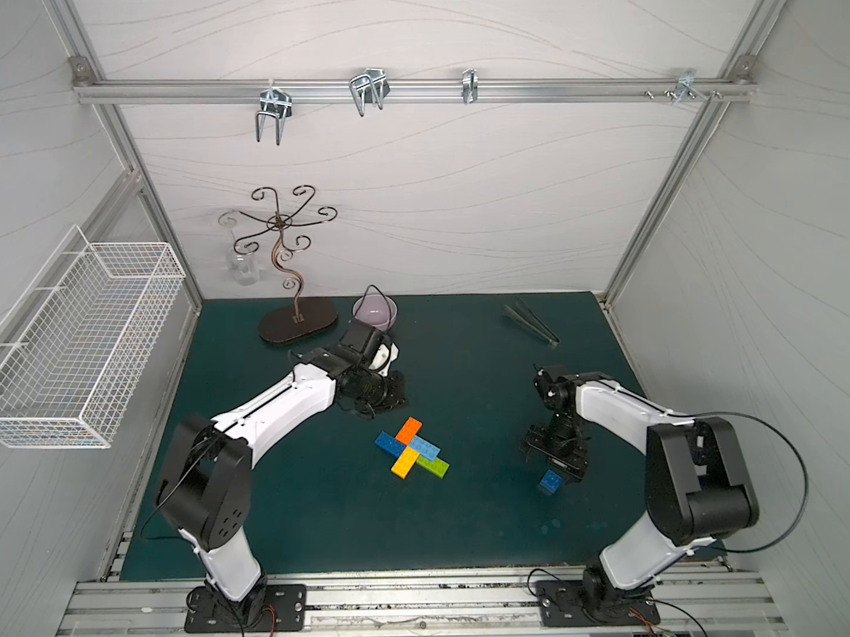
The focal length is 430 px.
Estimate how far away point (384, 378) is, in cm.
79.3
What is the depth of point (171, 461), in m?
0.48
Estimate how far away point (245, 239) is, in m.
0.90
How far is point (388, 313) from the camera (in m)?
1.14
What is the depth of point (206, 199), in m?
1.00
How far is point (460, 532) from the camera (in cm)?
84.2
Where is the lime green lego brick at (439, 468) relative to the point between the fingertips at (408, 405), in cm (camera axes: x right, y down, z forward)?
6.8, 13.9, 4.6
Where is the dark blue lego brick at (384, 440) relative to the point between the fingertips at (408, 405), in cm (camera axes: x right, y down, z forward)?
-4.8, 8.8, 7.9
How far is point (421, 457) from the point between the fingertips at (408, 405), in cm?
13.3
